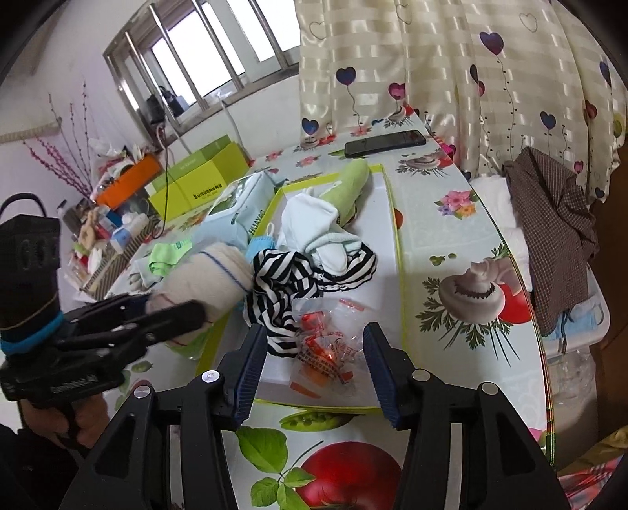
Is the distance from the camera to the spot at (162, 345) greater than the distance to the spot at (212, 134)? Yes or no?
no

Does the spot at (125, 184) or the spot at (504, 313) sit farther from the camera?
the spot at (125, 184)

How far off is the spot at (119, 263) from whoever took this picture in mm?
around 526 mm

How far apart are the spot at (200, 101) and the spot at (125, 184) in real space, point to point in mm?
around 361 mm

